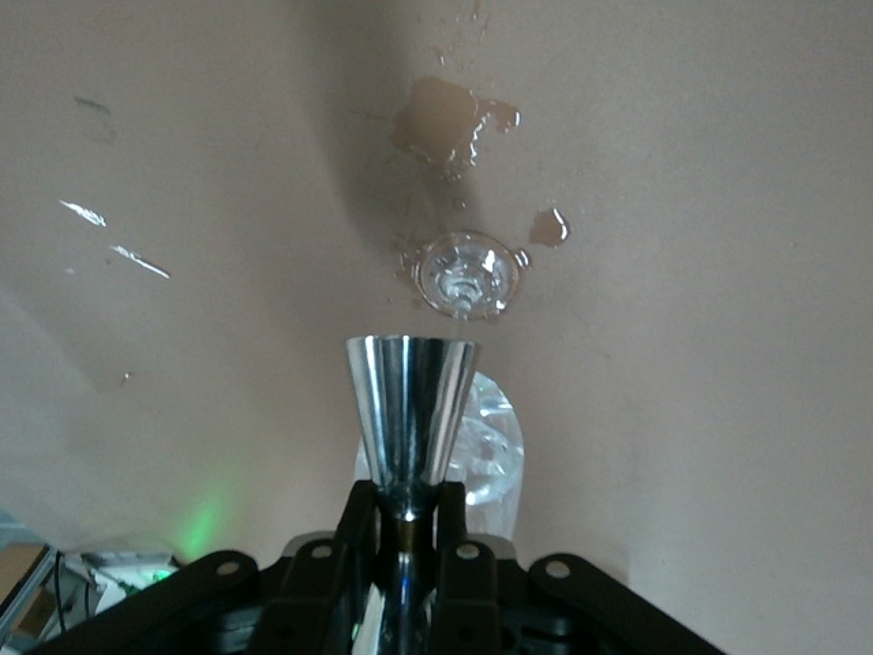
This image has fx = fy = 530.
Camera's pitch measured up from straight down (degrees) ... 41
